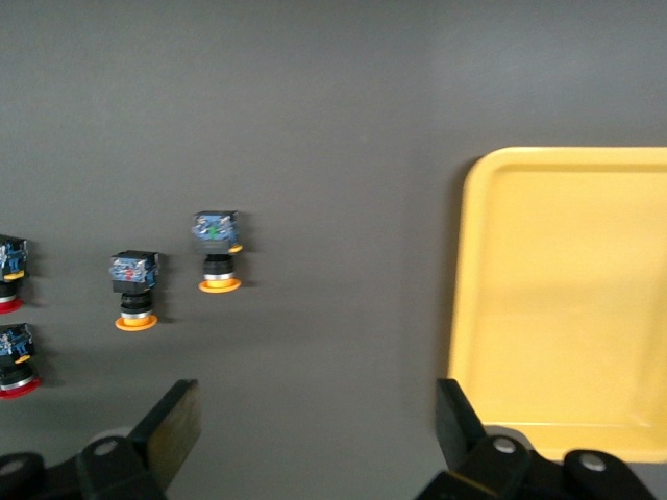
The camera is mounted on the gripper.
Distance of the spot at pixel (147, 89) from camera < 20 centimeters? nope
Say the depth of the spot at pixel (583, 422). 45.8 centimeters
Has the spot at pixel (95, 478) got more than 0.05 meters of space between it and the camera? yep
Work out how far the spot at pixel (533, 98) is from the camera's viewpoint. 36.5 centimeters
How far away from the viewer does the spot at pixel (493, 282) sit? 41.3 centimeters
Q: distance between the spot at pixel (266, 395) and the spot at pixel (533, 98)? 41.5 centimeters
